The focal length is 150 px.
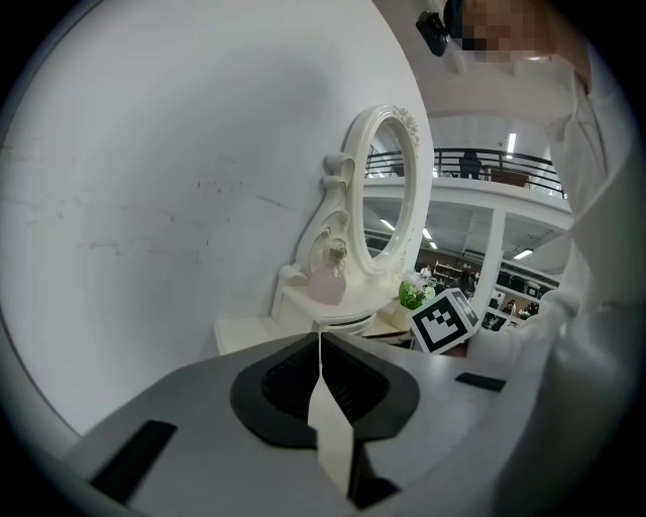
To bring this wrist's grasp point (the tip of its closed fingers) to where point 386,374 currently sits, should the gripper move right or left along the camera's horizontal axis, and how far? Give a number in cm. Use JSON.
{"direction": "right", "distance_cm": 2.1}

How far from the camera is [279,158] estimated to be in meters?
0.26

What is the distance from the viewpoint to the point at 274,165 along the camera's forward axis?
0.846 ft

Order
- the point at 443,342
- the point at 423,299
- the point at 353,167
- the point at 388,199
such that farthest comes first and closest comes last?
the point at 388,199
the point at 423,299
the point at 353,167
the point at 443,342

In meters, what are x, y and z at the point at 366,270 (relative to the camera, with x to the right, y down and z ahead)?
(0.153, 0.039, 0.488)

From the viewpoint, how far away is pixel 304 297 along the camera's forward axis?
0.28 meters

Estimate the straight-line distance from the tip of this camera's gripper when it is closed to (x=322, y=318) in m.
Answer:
0.13

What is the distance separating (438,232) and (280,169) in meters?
4.43

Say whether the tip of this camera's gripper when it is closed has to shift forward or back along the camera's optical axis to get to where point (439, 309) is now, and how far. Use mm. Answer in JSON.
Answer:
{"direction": "forward", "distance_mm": 44}

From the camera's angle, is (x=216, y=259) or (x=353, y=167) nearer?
(x=216, y=259)

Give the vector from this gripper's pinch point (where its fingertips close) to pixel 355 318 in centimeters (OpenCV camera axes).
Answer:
(5.7, 5.7, 15.4)

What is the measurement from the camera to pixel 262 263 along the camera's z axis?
0.29 m

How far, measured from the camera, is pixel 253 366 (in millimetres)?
62

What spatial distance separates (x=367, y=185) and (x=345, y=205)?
19.7cm

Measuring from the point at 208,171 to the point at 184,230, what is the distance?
0.330ft

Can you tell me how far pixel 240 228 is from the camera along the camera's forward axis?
9.81 inches

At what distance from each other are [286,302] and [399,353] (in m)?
0.25

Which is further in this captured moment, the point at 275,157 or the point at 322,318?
the point at 275,157

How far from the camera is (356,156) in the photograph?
324 millimetres

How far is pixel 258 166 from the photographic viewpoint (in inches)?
9.46

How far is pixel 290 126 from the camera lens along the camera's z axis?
9.86 inches

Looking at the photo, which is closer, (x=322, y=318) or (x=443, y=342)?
(x=443, y=342)

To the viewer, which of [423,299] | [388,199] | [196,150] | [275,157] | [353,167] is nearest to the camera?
[196,150]

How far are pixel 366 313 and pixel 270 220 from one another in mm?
268

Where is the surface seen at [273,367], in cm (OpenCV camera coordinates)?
(-2.3, 5.2, 6.2)

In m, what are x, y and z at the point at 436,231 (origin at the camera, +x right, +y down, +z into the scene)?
(3.021, -0.689, 3.366)

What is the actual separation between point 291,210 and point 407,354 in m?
0.30
